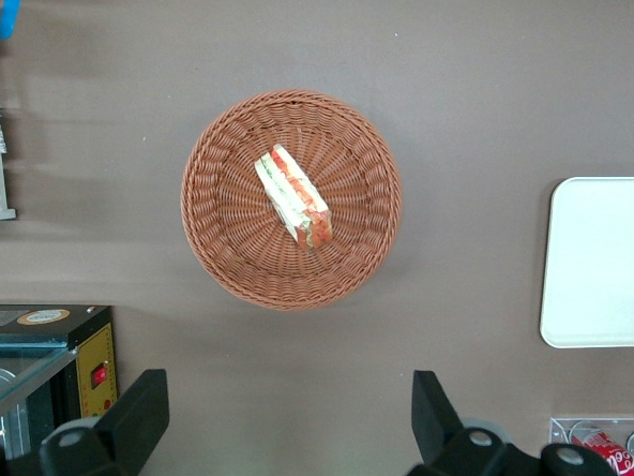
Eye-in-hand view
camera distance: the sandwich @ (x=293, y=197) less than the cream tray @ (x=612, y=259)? Yes
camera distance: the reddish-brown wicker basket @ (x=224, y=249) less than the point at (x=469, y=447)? No
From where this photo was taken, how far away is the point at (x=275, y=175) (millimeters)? 534 mm
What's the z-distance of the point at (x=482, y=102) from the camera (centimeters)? 59 cm
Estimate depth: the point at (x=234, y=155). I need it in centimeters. 59 cm
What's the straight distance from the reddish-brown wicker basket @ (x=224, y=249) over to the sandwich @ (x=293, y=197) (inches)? 6 in
